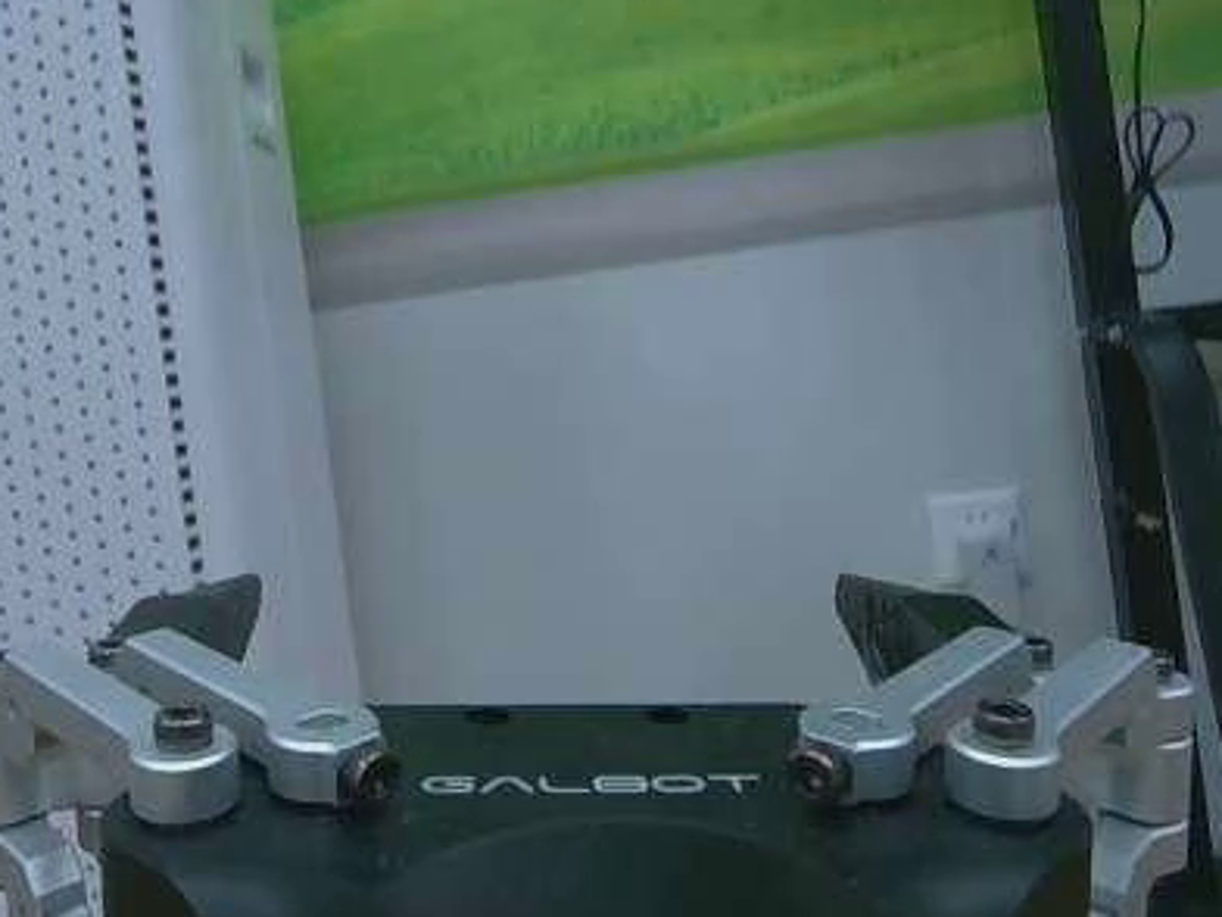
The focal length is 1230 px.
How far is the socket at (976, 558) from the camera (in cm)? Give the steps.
Actual span ≈ 8.3 cm
Edge pixels: (933, 561), (1026, 555)
Span in pixels = √((1026 - 933)² + (561 - 555)²) = 93 px
Depth = focal length · actual span / span in pixels = 1230 · 8.3 / 93 = 109.8 cm
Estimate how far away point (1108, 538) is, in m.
1.047
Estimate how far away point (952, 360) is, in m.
1.148
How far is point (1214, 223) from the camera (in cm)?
112.4
